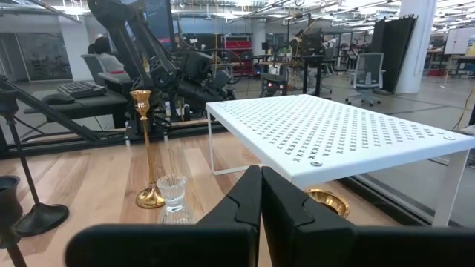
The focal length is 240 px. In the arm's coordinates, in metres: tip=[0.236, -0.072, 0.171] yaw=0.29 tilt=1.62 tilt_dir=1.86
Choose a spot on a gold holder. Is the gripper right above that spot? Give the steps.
Gold holder: at (149, 199)
Where the gripper would land: below the picture
Error right in the picture ≈ -0.167 m
Error up in the picture ≈ 0.261 m
Picture right, in the arm's axes = (cos(yaw), sin(yaw)) = (cos(0.29), sin(0.29)) = (0.958, 0.286)
Picture up, in the arm's axes = (-sin(yaw), cos(yaw)) = (-0.286, 0.958)
Move = error right × picture right + error up × picture up = -0.167 × (0.958, 0.286) + 0.261 × (-0.286, 0.958) = (-0.235, 0.202) m
New position = tip + move = (0.236, -0.072) + (-0.235, 0.202) = (0.001, 0.130) m
Distance to move = √((-0.235)² + 0.202²) = 0.310 m
Lined up (within 0.02 m)? 0.310 ≥ 0.02, so no
